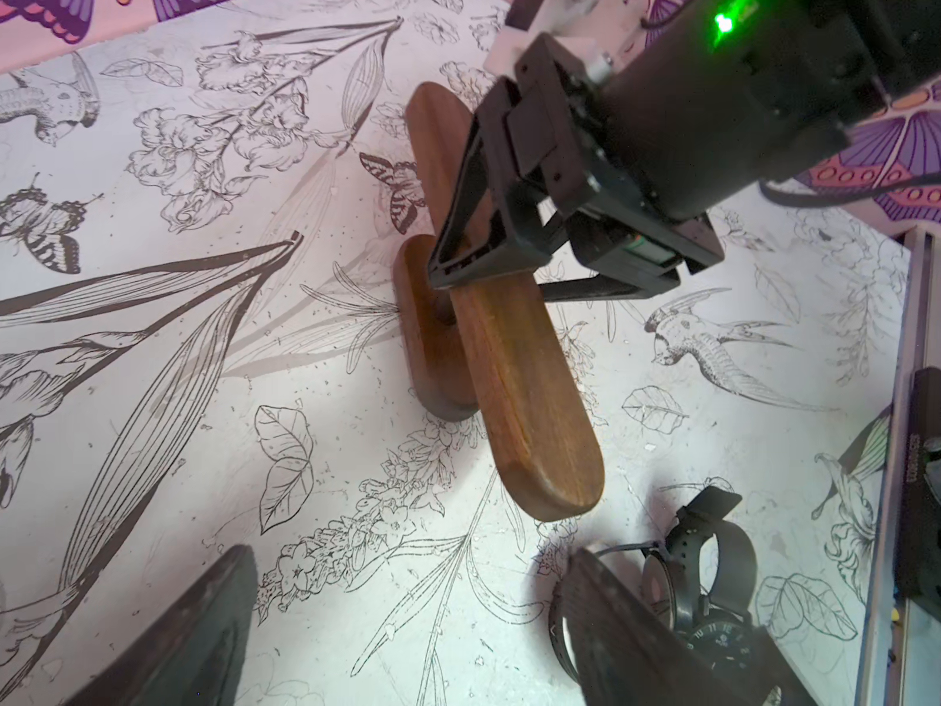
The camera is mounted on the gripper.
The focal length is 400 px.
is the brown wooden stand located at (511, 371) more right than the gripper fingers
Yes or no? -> yes
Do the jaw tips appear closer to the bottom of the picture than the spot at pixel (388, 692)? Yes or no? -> No.
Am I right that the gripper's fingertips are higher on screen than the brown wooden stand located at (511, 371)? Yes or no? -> No.
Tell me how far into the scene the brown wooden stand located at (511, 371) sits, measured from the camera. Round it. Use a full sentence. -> The brown wooden stand located at (511, 371) is at a depth of 16 centimeters.
